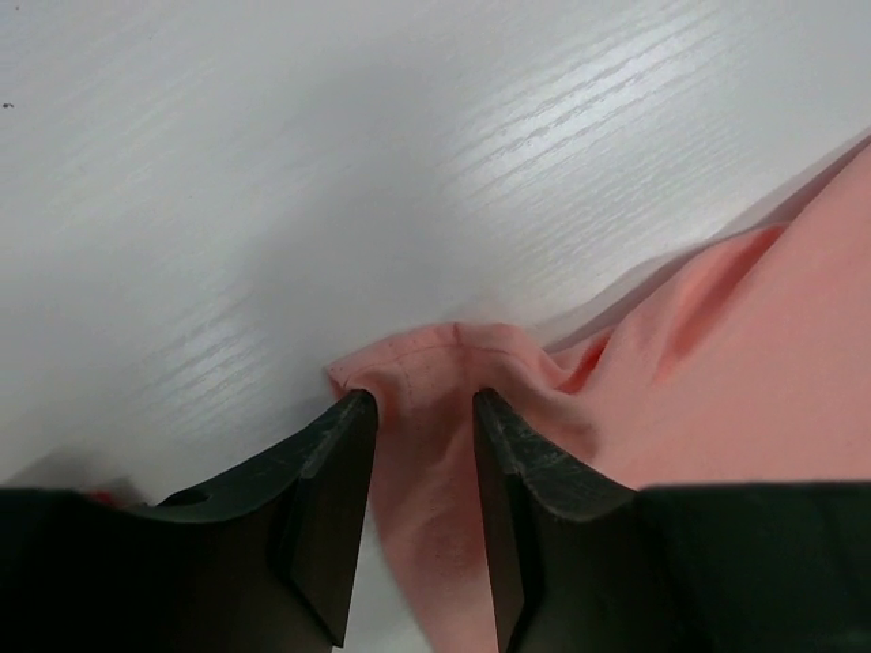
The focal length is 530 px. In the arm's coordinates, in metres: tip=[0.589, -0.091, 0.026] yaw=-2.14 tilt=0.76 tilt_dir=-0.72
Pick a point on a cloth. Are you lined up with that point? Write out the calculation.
Cloth: at (732, 377)
Where the gripper would land if lowered vertically: (417, 390)
Offset right in the image ~ 0.098 m
Offset up in the image ~ 0.000 m
Image right, in the arm's axes = (cos(yaw), sin(yaw)) = (cos(-2.14), sin(-2.14)) = (-0.539, -0.842)
Image up, in the arm's axes = (-sin(yaw), cos(yaw)) = (0.842, -0.539)
Move = offset right * image right + offset up * image up = 0.098 * (-0.539, -0.842) + 0.000 * (0.842, -0.539) = (-0.053, -0.083) m
Goal = tip + move = (0.589, -0.091) + (-0.053, -0.083) = (0.536, -0.174) m
Length of the move = sqrt((-0.053)**2 + (-0.083)**2) = 0.098 m
Lined up (within 0.02 m)? 0.098 >= 0.02, so no
